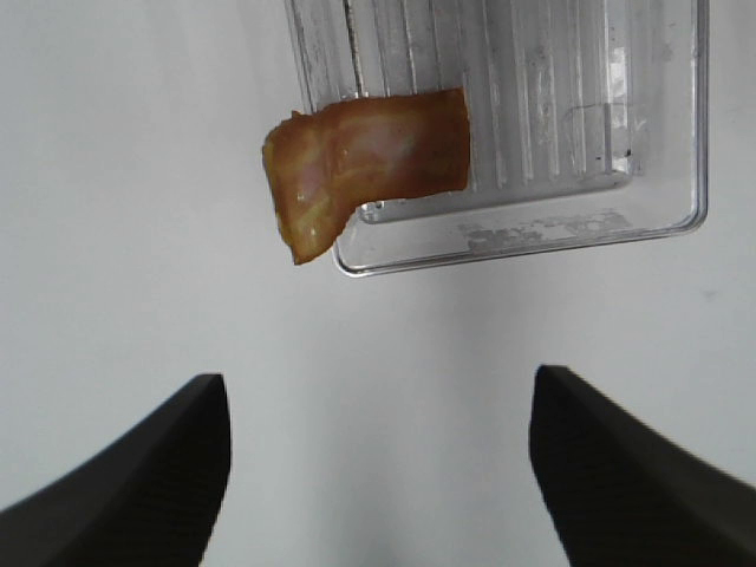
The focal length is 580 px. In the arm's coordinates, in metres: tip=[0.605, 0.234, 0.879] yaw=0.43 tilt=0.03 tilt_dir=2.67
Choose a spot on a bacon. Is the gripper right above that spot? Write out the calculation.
Bacon: at (347, 156)
Where the gripper would land: (378, 221)
Offset right in the picture ≈ -0.013 m
Offset up in the picture ≈ 0.030 m
Picture right, in the arm's axes = (cos(yaw), sin(yaw)) = (cos(0.43), sin(0.43)) = (0.909, 0.417)
Picture up, in the arm's axes = (-sin(yaw), cos(yaw)) = (-0.417, 0.909)
Move = offset right × picture right + offset up × picture up = -0.013 × (0.909, 0.417) + 0.030 × (-0.417, 0.909) = (-0.024, 0.022) m
Goal = tip + move = (0.605, 0.234) + (-0.024, 0.022) = (0.581, 0.256) m
Length of the move = √((-0.024)² + 0.022²) = 0.033 m
Lined up (within 0.02 m)? 0.033 ≥ 0.02, so no
